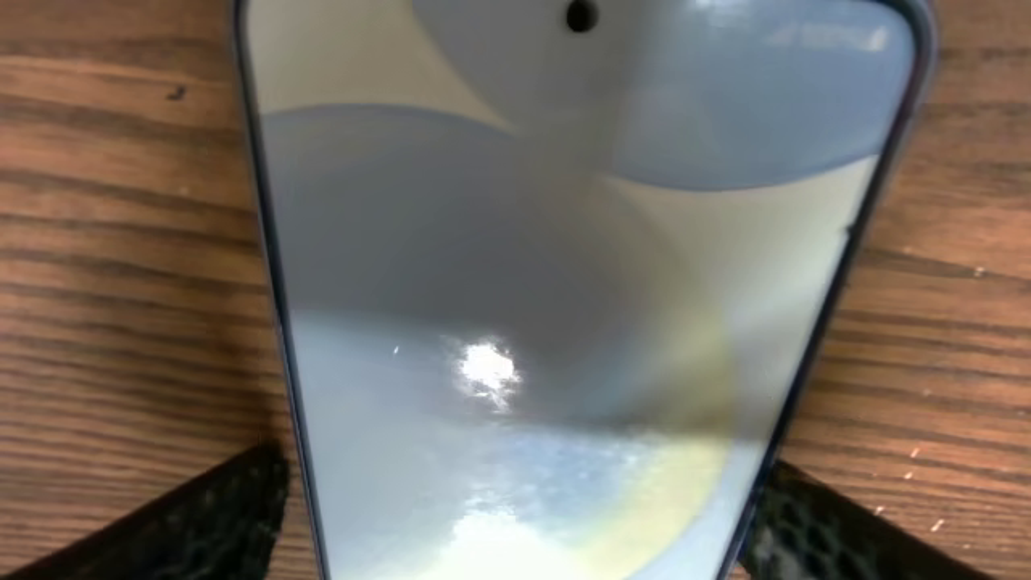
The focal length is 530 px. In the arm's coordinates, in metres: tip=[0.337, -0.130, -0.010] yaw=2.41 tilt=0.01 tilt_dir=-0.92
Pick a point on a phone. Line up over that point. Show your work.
Phone: pixel (571, 178)
Going straight down, the gripper lands at: (510, 476)
Error right in the image ≈ 0.008 m
Error up in the image ≈ 0.056 m
Image right, in the arm's axes = (cos(yaw), sin(yaw)) = (cos(2.41), sin(2.41)) = (-0.744, 0.668)
Image up, in the arm's axes = (-sin(yaw), cos(yaw)) = (-0.668, -0.744)
Move = error right * image right + error up * image up = 0.008 * (-0.744, 0.668) + 0.056 * (-0.668, -0.744) = (-0.043, -0.036) m
New position = tip + move = (0.337, -0.130) + (-0.043, -0.036) = (0.294, -0.166) m
Length of the move = sqrt((-0.043)^2 + (-0.036)^2) = 0.056 m
Lined up to begin with (within 0.02 m)? 0.056 >= 0.02, so no
